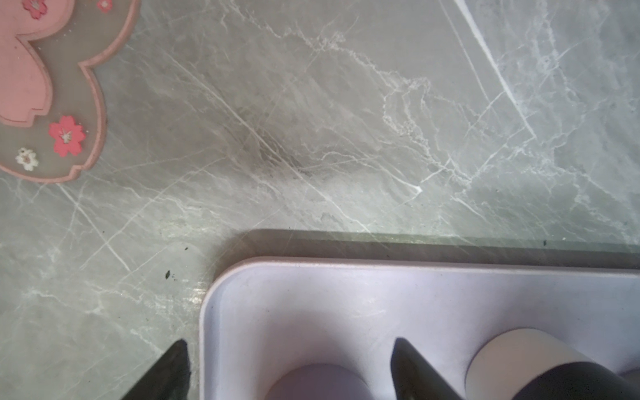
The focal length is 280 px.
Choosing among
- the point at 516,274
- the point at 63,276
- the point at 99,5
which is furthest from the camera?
the point at 516,274

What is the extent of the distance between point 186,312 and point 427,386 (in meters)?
0.14

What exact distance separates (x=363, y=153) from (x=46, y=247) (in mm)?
179

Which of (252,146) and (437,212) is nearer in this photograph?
(252,146)

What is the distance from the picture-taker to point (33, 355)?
14.6 cm

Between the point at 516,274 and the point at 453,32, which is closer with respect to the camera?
the point at 453,32

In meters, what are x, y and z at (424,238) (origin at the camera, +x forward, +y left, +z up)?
(0.171, -0.060, -0.021)

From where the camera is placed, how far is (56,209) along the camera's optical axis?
13.2cm

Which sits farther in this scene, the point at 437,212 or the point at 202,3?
the point at 437,212

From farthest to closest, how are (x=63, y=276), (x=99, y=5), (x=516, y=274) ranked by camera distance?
(x=516, y=274) > (x=63, y=276) > (x=99, y=5)

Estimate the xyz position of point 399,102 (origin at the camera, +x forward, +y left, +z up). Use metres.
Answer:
(0.150, -0.040, 0.048)

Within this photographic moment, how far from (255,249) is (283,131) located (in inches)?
2.50

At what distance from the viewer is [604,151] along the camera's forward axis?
17.7cm

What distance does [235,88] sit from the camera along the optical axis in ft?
0.44

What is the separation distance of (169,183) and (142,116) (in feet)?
0.11

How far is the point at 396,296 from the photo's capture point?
17.3 cm

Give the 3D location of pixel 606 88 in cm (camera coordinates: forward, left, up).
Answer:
(16.9, -15.5, 5.7)

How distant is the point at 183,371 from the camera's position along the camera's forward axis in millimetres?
85

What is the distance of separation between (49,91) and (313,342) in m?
0.19

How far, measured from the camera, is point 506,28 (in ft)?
0.50

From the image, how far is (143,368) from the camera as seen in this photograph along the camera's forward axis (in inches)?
6.26

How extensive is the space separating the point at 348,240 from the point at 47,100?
167 millimetres

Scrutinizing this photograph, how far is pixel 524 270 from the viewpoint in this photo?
173 millimetres
